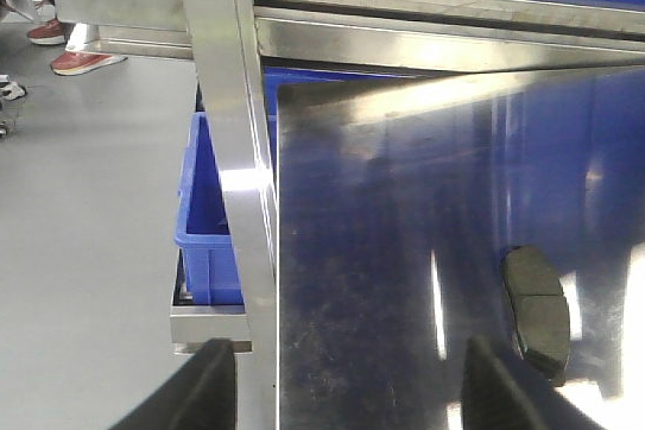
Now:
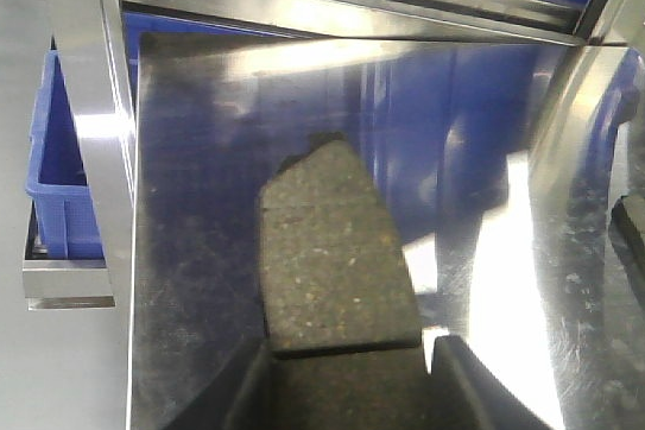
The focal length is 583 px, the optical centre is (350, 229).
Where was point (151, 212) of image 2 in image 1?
[293, 254]
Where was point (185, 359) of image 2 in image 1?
[332, 404]
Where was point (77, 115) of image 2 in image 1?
[221, 170]
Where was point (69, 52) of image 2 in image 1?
[214, 113]
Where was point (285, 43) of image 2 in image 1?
[416, 83]
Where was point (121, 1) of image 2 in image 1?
[261, 57]
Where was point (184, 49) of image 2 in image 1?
[319, 97]
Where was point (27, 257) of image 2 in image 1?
[175, 303]
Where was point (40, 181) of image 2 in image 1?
[188, 231]
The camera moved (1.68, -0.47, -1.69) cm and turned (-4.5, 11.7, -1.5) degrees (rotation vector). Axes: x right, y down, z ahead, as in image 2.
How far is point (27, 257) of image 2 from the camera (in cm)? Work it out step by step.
Match in image 1: (175, 303)
Lens distortion: small
With the camera's turn undone = (175, 303) rotated by (4.5, -11.7, 1.5) degrees = (35, 255)
Disparity in x = 35 - 27 = 8 px, too small to triangulate
Depth by eye ~ 94.1 cm
